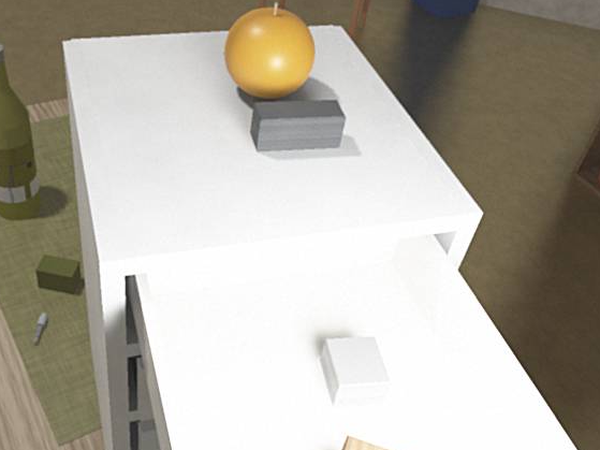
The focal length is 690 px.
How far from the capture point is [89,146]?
52.6 cm

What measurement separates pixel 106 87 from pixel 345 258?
0.833 ft

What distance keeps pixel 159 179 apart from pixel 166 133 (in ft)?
0.193

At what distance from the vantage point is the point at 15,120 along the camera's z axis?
0.995m

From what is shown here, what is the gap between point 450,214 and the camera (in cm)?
53.0

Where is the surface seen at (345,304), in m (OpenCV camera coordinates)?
(0.036, 0.064, 0.570)

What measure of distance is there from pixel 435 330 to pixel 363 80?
0.244 meters

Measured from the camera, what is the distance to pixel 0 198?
3.547 feet

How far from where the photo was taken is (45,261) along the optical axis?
100.8cm

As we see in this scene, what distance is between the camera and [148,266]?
1.508ft

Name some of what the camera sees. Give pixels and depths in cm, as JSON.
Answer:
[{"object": "bottle", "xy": [8, 142], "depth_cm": 100.6}, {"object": "block", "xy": [354, 372], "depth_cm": 48.8}]

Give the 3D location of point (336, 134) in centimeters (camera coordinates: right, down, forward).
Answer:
(2.9, -7.3, 56.0)

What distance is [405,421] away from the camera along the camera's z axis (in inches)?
19.64

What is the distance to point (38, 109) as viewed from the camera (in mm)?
1347
